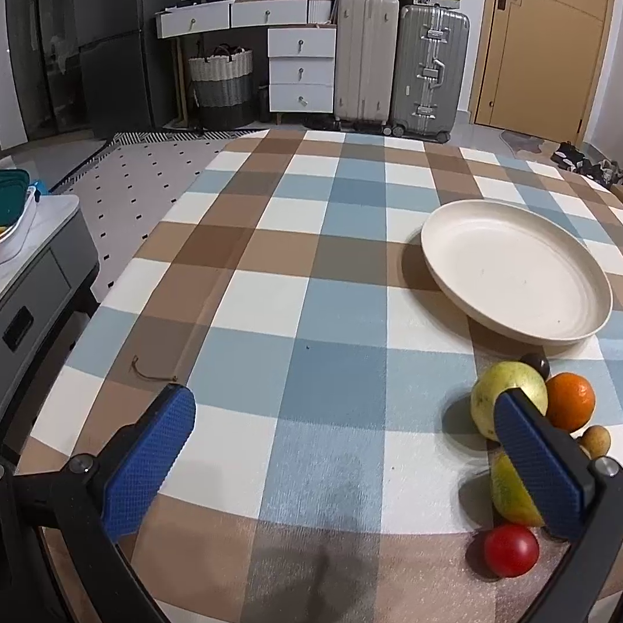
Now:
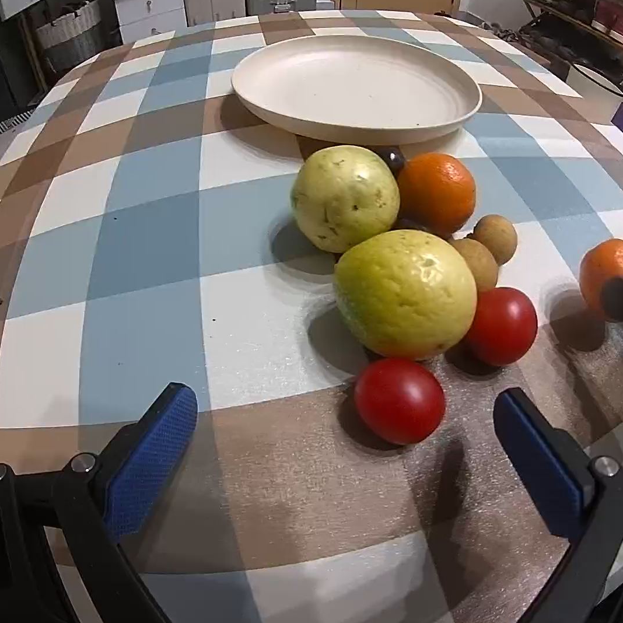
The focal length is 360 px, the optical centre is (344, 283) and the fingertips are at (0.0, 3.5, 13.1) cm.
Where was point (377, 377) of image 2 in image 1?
[503, 535]
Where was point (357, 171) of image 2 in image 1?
[528, 392]
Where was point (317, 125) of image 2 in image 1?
[489, 320]
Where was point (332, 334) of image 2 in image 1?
[475, 497]
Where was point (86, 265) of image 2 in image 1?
[278, 384]
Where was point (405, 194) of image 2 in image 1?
[550, 406]
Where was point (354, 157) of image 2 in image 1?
[530, 381]
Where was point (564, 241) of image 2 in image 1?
out of view
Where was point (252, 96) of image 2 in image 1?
[436, 266]
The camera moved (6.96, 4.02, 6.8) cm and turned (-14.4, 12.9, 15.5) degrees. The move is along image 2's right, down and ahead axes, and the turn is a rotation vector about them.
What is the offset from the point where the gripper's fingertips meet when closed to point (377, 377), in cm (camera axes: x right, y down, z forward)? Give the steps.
Match in image 1: (503, 535)
Lens distortion: too large to triangulate
Depth by eye ≈ 13.4 cm
Right of the camera = (x - centre x) · depth / focal length = (377 - 344) · 13.4 / 360 = 1.2 cm
Down from the camera = (y - centre y) · depth / focal length = (377 - 283) · 13.4 / 360 = 3.5 cm
Offset = (right, down, depth) - fingertips = (1.2, 3.5, 13.4) - (0.0, 3.5, 13.1) = (1.2, 0.0, 0.3) cm
Would the fingertips close on that exact spot? yes
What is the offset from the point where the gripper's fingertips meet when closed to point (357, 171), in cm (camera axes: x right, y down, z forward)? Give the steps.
Match in image 1: (528, 392)
Lens distortion: too large to triangulate
Depth by eye ≈ 15.6 cm
Right of the camera ≈ 0.6 cm
Down from the camera ≈ -5.1 cm
Offset = (right, down, depth) - fingertips = (0.6, -5.1, 15.6) - (0.0, 3.5, 13.1) = (0.6, -8.6, 2.5) cm
Would the fingertips close on that exact spot? no
